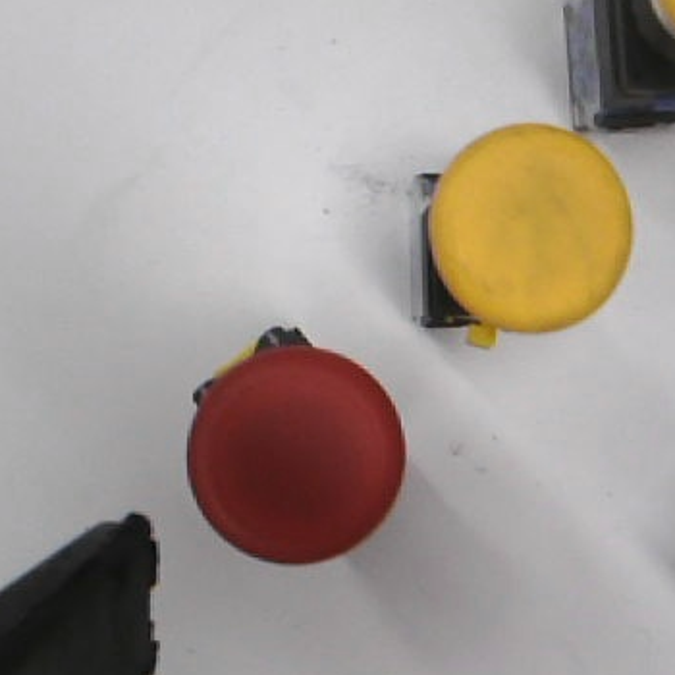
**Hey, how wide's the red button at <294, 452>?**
3.8 cm

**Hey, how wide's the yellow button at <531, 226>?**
3.7 cm

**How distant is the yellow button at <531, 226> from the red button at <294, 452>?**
5.9 cm

